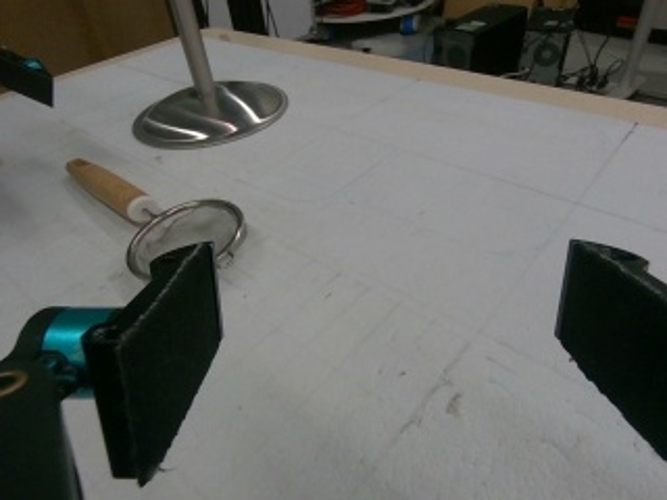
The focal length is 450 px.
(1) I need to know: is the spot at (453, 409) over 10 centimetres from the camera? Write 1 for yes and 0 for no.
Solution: 1
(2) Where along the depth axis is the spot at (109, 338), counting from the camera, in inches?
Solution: 2.5 inches
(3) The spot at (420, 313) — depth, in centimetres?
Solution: 21.7 centimetres
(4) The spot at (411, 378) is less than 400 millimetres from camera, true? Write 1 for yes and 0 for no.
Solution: 1
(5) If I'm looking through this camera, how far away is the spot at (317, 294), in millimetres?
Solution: 235 millimetres
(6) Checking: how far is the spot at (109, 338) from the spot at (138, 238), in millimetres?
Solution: 229 millimetres
